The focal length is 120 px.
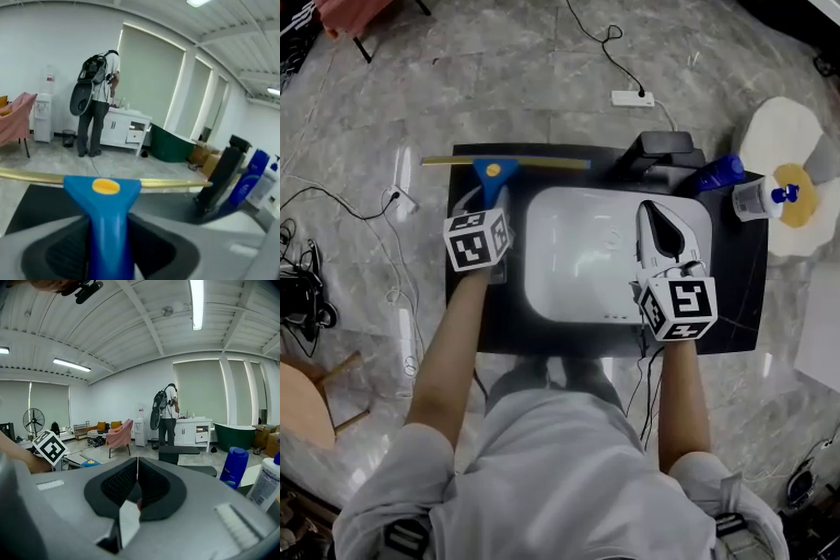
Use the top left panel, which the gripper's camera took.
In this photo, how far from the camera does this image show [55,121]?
1.975m

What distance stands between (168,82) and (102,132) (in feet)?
6.604

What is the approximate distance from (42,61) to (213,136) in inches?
199.06

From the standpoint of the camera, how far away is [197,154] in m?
2.962

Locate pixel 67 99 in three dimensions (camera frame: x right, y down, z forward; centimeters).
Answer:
(-134.0, -83.0, 201.5)

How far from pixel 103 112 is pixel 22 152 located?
137.1 centimetres

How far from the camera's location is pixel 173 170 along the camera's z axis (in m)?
2.369

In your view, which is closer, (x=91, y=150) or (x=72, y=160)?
(x=72, y=160)

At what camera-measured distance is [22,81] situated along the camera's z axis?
151.2 centimetres

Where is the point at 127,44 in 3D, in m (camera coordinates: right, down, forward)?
(-0.140, -1.982, 2.225)

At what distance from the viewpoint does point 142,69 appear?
254.2 cm

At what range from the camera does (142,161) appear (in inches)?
90.88

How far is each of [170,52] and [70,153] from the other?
3067 millimetres

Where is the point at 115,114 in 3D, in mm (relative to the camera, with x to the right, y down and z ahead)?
(-397, -432, 2014)

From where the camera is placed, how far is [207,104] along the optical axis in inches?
134.89

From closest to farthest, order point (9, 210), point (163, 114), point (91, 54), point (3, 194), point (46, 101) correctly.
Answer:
point (9, 210), point (3, 194), point (46, 101), point (91, 54), point (163, 114)

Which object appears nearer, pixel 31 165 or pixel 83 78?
pixel 31 165

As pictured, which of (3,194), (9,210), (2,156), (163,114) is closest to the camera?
(9,210)

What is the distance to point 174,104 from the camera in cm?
306.7

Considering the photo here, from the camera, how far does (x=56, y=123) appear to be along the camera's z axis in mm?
2050

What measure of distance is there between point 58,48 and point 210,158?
379.9 centimetres

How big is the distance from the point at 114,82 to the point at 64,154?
1321 millimetres

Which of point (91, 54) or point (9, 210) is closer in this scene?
point (9, 210)
